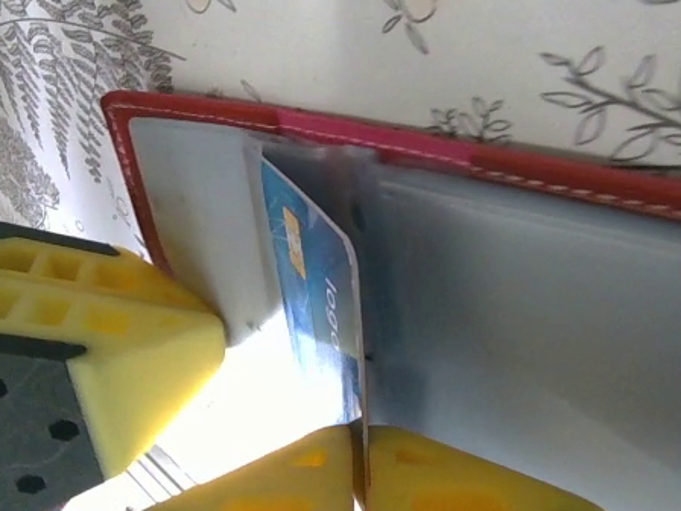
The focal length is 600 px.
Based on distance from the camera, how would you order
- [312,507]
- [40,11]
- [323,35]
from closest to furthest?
[312,507], [323,35], [40,11]

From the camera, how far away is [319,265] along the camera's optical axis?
0.103 m

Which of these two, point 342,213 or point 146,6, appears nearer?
point 342,213

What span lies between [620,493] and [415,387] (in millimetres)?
38

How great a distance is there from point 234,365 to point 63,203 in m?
0.104

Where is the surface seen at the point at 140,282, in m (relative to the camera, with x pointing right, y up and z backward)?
(-0.052, -0.007, -0.155)

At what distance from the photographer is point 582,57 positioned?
68mm

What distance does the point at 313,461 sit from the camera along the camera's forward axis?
79 millimetres

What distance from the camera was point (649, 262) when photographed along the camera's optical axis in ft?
0.236

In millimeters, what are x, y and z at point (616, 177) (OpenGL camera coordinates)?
(34, 10, -71)

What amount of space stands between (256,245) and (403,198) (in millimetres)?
46

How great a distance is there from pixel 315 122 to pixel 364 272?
0.028 metres

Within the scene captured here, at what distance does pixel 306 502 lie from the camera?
0.071 meters

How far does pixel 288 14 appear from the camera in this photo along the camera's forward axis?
0.098 m

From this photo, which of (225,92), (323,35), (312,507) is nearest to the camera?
(312,507)

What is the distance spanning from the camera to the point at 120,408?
0.132 metres

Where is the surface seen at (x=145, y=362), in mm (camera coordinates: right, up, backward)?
(-43, -24, -134)

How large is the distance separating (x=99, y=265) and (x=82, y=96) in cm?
5.0

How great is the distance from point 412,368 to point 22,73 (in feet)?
0.537

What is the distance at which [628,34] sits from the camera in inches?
2.50

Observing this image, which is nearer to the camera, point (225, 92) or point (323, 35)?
point (323, 35)

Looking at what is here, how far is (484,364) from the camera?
0.322 feet

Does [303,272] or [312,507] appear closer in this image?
[312,507]
